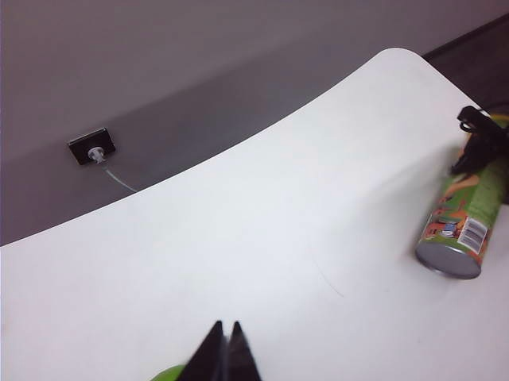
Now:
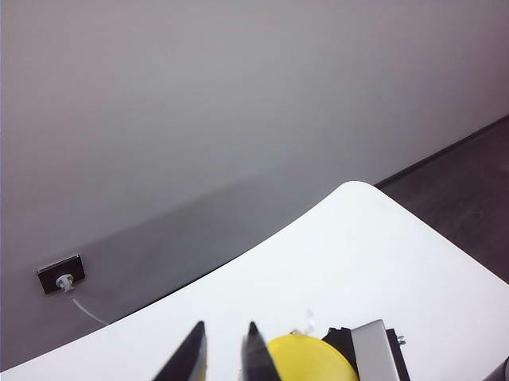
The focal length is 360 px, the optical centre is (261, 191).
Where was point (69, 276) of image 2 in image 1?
[100, 149]
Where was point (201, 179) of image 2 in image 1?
[223, 48]
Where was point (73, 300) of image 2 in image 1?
[107, 171]
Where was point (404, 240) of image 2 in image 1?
[442, 118]
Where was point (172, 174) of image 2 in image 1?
[191, 41]
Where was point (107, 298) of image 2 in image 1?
[139, 170]
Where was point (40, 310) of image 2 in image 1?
[77, 180]
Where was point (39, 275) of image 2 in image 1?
[70, 147]
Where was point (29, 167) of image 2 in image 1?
[35, 34]
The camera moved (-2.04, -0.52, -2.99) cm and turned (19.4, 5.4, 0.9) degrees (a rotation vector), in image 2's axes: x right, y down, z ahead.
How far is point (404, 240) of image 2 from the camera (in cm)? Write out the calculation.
Match in image 1: (442, 118)
Lens distortion: small
Without the rotation = (442, 118) rotated by (-19.4, -5.4, -0.9) degrees = (399, 239)
Shift in x = 399 - 404 = -5 px, too small to triangulate
Depth ≈ 60.7 cm
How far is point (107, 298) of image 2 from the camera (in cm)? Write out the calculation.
Match in image 1: (139, 170)
Lens distortion: small
Without the rotation = (139, 170) rotated by (-19.4, -5.4, -0.9) degrees = (94, 299)
Shift in x = 94 - 107 = -13 px
Pixels from centre = 94 - 261 = -167 px
Depth = (focal length · move right - pixels from centre · move ahead) / shift = (360 · (-2.04) - (-167) · (-2.99)) / (-13) = (-734.4 - 499.33) / (-13) = -1233.73 / (-13) = 94.9 cm
